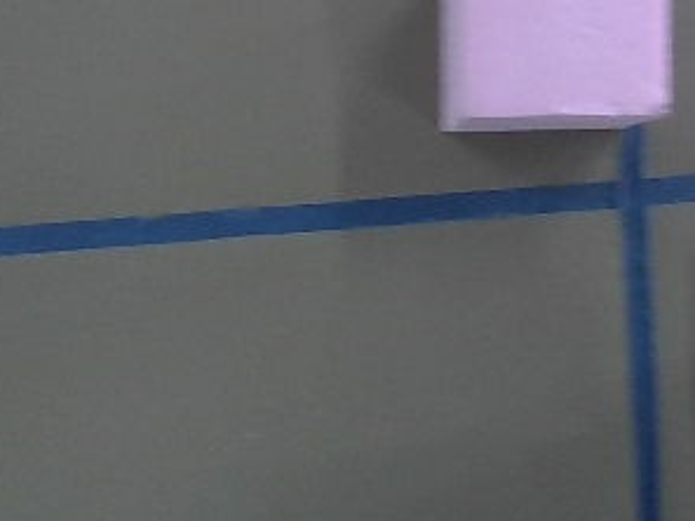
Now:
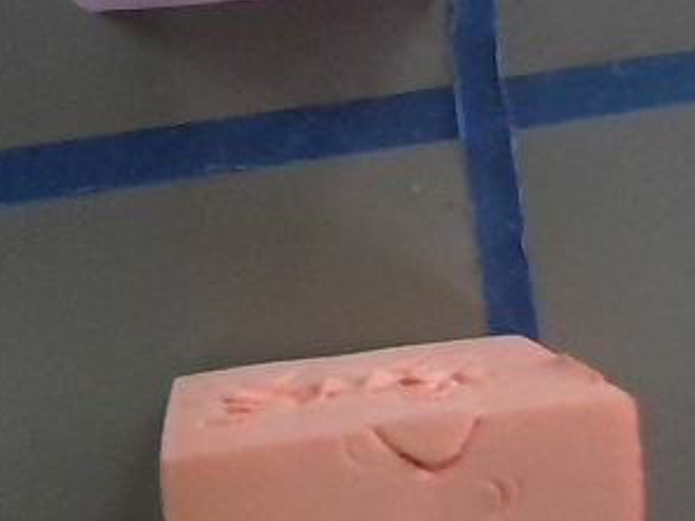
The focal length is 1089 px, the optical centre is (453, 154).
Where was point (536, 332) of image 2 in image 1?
[653, 311]
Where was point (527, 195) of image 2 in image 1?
[653, 241]
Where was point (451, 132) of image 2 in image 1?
[615, 205]
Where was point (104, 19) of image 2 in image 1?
[448, 135]
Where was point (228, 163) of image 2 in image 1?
[504, 212]
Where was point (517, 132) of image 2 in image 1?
[650, 207]
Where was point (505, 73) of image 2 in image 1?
[646, 177]
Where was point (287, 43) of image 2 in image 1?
[538, 153]
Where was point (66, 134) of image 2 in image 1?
[427, 191]
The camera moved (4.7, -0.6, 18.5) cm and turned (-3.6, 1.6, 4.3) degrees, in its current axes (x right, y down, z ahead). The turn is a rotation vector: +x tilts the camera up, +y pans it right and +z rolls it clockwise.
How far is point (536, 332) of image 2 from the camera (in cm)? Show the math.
Same point in image 1: (653, 311)
Lens distortion: small
Corrected for the turn = (653, 311) rotated by (3.6, -1.6, -4.3) degrees = (629, 227)
Parallax in y = 227 - 332 = -105 px
Pixels from centre = 227 - 154 = 73 px
Depth = (focal length * move down - pixels from centre * move ahead) / parallax = (1089 * (-0.6) - 73 * 18.5) / (-105) = (-653.4 - 1350.5) / (-105) = -2003.9 / (-105) = 19.1 cm
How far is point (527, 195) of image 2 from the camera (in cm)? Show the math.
Same point in image 1: (653, 241)
Lens distortion: small
Corrected for the turn = (653, 241) rotated by (3.6, -1.6, -4.3) degrees = (625, 158)
Parallax in x = 625 - 527 = 98 px
Pixels from centre = 625 - 453 = 172 px
Depth = (focal length * move right - pixels from centre * move ahead) / parallax = (1089 * 4.7 - 172 * 18.5) / 98 = (5118.3 - 3182) / 98 = 1936.3 / 98 = 19.8 cm
